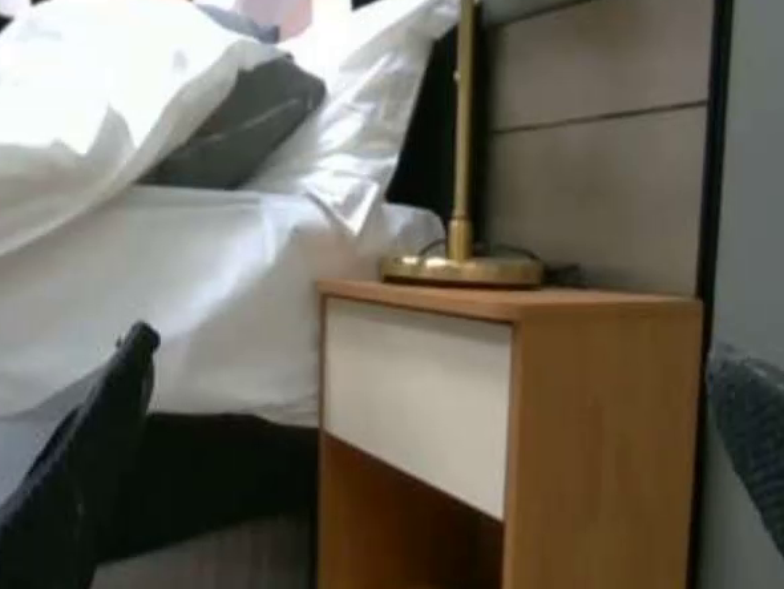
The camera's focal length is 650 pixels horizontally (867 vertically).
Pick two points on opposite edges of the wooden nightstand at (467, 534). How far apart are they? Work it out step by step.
Actual size ≈ 48.4 cm
Edges: (319, 528), (686, 544)
Size in pixels = √((686 − 319)² + (544 − 528)²) = 367 px
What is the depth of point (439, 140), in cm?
109.6
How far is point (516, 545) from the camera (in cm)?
62.2
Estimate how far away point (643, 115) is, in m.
0.86
